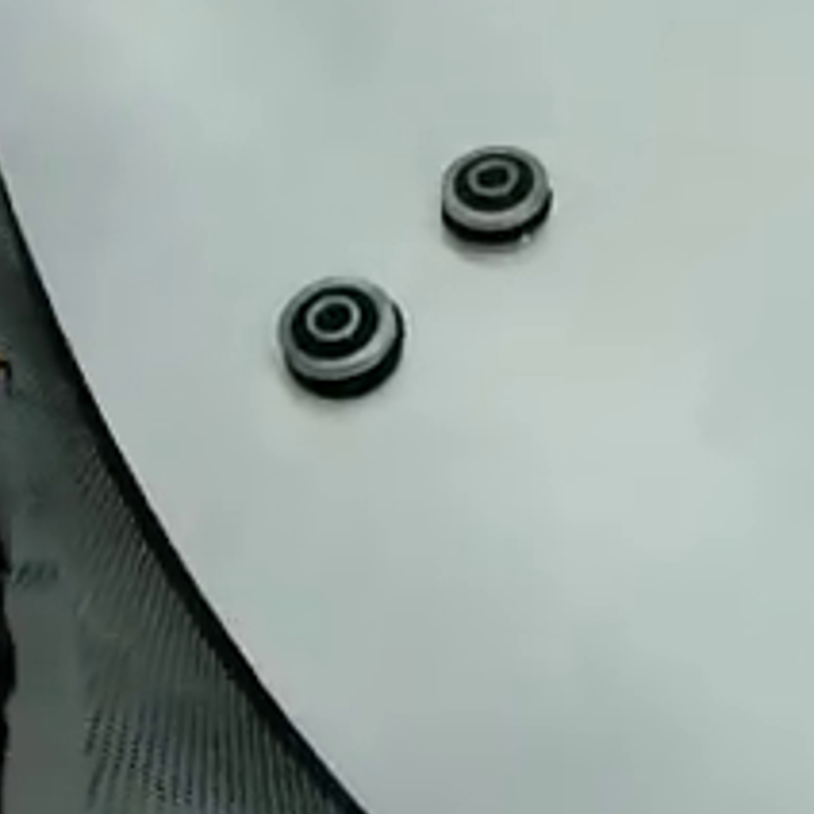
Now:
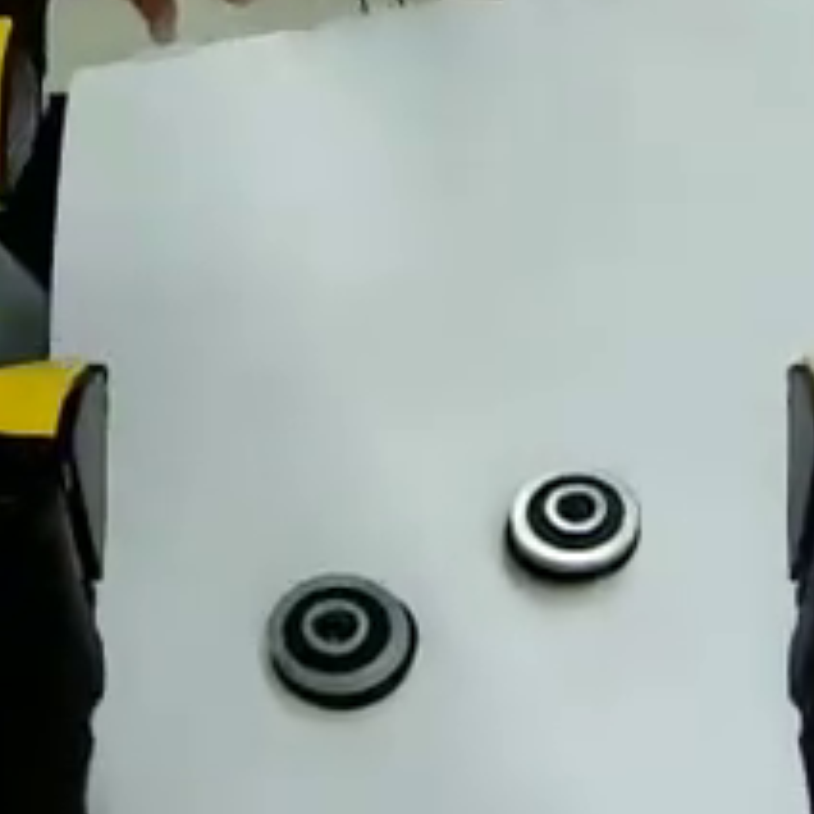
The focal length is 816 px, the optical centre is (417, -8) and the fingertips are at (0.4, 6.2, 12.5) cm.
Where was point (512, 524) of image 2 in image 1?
[445, 200]
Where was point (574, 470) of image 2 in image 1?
[486, 150]
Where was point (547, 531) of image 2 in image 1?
[474, 200]
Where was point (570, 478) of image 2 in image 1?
[484, 156]
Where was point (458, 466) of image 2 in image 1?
[388, 170]
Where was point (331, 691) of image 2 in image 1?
[341, 377]
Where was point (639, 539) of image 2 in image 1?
[550, 197]
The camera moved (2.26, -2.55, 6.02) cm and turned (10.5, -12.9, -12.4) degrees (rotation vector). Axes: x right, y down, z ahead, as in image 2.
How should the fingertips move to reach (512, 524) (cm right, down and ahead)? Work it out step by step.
Same point in image 1: (445, 200)
Lens distortion: too large to triangulate
Depth by eye ~ 21.6 cm
Right of the camera ~ 3.0 cm
Down from the camera ~ 16.7 cm
Offset = (right, down, depth) - fingertips = (3.0, 16.7, 21.6) - (0.4, 6.2, 12.5) = (2.6, 10.5, 9.1) cm
Would closing now pinch that exact spot? no
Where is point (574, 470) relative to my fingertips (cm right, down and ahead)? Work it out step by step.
Same point in image 1: (486, 150)
Lens distortion: too large to triangulate
Depth by eye ~ 23.2 cm
Right of the camera ~ 5.1 cm
Down from the camera ~ 15.7 cm
Offset = (right, down, depth) - fingertips = (5.1, 15.7, 23.2) - (0.4, 6.2, 12.5) = (4.7, 9.5, 10.7) cm
Would closing now pinch that exact spot? no
